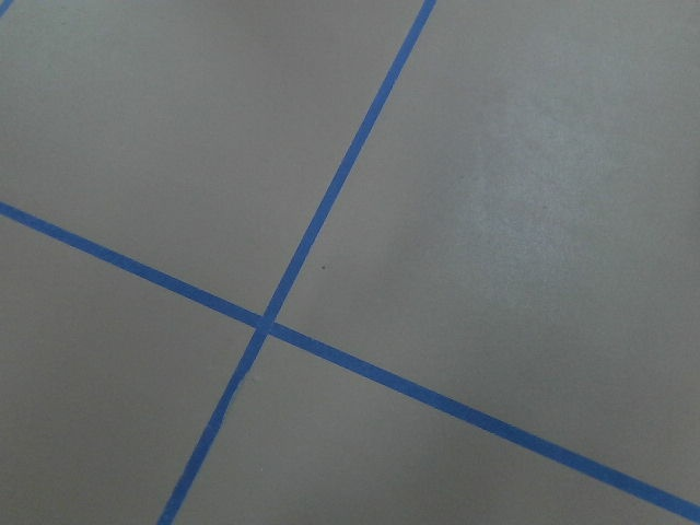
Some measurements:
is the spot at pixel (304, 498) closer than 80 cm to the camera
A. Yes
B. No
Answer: A
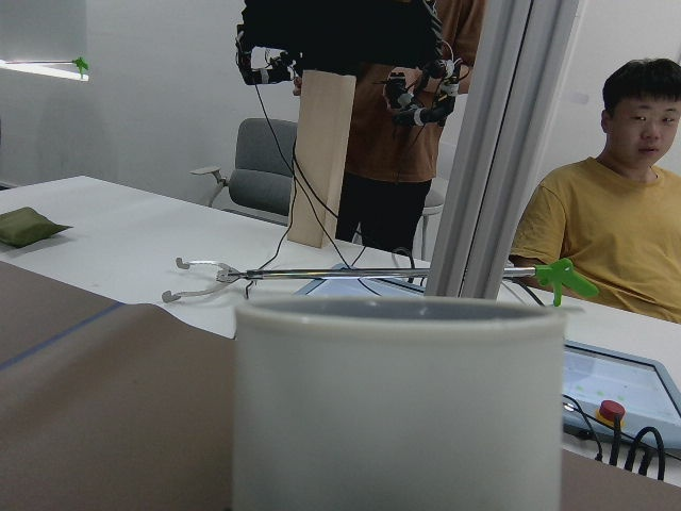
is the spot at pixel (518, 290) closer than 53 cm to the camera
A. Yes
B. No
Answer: B
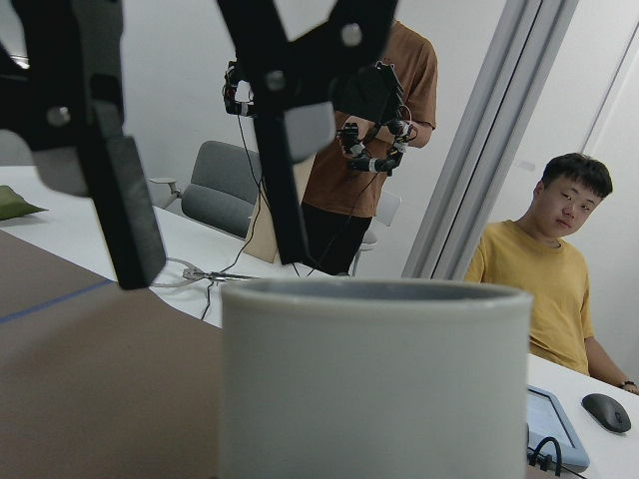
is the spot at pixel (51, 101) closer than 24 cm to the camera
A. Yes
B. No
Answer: A
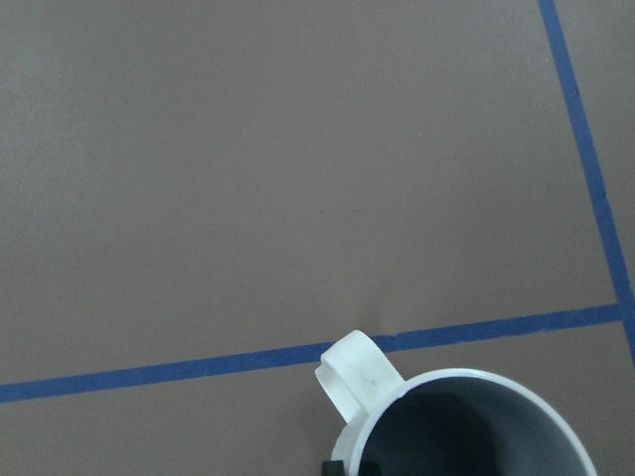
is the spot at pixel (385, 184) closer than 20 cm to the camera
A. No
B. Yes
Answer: A
